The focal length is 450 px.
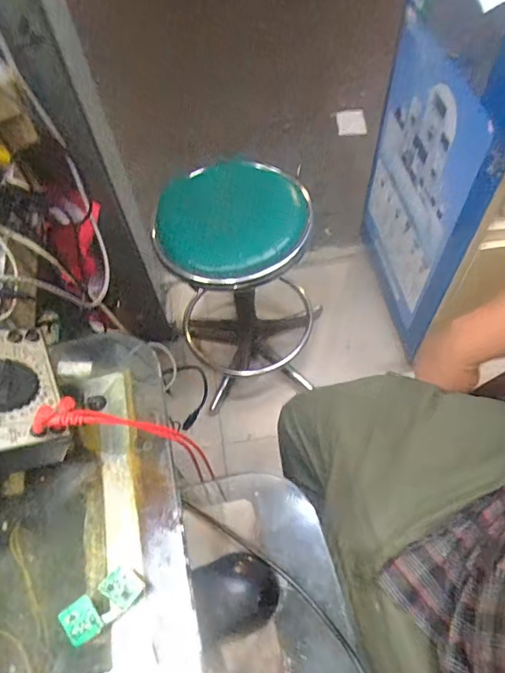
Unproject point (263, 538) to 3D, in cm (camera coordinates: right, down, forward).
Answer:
(1.1, 19.2, 43.2)

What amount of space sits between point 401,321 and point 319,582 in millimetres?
955

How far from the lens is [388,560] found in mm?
472

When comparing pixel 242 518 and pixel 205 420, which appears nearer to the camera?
pixel 242 518

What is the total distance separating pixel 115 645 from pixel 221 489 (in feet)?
0.577

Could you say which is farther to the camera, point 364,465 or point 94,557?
point 364,465

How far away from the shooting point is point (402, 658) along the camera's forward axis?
42.2 cm

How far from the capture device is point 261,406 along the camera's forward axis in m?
1.259

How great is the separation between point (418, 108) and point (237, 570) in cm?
104.7

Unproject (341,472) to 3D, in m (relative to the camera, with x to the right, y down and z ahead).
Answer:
(0.111, 0.169, 0.564)

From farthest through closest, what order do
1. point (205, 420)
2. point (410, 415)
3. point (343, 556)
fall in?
point (205, 420) > point (410, 415) > point (343, 556)

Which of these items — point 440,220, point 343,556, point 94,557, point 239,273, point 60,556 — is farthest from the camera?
point 440,220

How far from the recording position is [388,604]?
0.450 meters

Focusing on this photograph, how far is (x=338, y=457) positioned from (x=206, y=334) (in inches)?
33.63

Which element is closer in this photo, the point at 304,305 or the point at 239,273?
the point at 239,273

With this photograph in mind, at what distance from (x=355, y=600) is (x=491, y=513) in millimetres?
168

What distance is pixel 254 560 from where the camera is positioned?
415 millimetres

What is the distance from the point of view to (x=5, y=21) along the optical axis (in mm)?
634

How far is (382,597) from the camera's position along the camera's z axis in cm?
45.7

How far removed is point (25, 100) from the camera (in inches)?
25.93

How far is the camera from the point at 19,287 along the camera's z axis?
1.802 ft

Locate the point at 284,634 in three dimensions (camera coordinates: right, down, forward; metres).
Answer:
(0.027, 0.256, 0.391)

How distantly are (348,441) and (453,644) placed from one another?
230mm
